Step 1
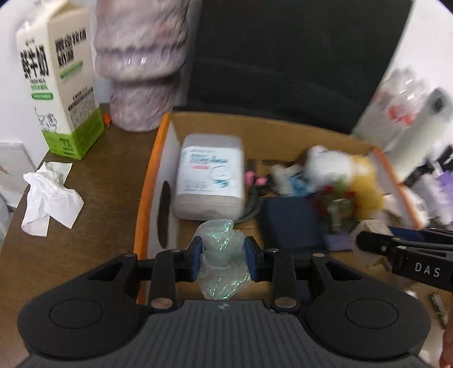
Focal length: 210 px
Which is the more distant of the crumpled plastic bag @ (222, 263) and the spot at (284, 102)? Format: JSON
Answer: {"value": "spot at (284, 102)"}
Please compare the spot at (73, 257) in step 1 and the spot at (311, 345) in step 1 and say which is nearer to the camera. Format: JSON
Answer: {"value": "spot at (311, 345) in step 1"}
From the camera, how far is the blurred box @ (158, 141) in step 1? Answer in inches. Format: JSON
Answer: {"value_in": 7.5}
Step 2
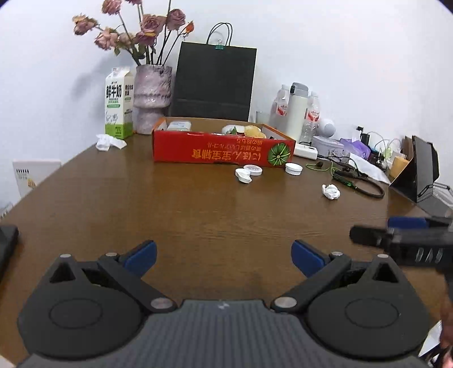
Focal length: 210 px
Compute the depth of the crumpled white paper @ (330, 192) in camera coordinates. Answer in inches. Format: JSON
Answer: {"value_in": 14.5}
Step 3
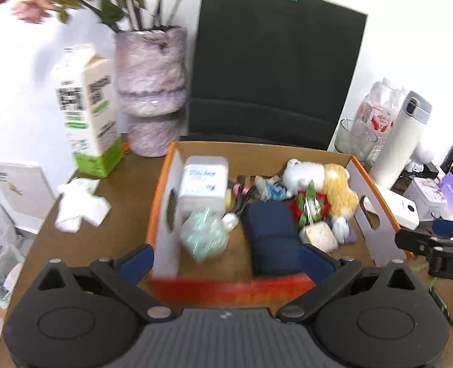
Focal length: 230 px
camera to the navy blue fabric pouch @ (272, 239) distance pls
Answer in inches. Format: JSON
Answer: {"value_in": 10.8}
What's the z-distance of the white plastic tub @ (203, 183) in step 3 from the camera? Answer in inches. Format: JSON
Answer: {"value_in": 11.8}
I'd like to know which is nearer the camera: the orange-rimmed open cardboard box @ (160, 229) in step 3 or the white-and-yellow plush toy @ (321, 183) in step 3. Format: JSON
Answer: {"value": "orange-rimmed open cardboard box"}
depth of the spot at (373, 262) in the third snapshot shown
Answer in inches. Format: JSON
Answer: {"value_in": 11.4}
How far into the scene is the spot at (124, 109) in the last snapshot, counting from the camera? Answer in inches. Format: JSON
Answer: {"value_in": 13.5}
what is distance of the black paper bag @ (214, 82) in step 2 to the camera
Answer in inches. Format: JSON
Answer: {"value_in": 24.0}
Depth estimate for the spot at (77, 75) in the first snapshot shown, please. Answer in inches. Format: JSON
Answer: {"value_in": 7.1}
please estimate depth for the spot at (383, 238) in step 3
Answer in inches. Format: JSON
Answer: {"value_in": 11.0}
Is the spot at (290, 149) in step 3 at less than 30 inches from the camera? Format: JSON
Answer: {"value": true}
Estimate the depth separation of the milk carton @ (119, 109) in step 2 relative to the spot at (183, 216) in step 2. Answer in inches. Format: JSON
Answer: {"value_in": 10.7}
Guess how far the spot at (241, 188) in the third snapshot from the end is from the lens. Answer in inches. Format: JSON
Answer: {"value_in": 7.8}
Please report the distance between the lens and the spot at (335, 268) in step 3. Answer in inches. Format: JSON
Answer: {"value_in": 3.7}
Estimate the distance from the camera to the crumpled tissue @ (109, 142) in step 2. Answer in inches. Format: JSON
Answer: {"value_in": 19.9}
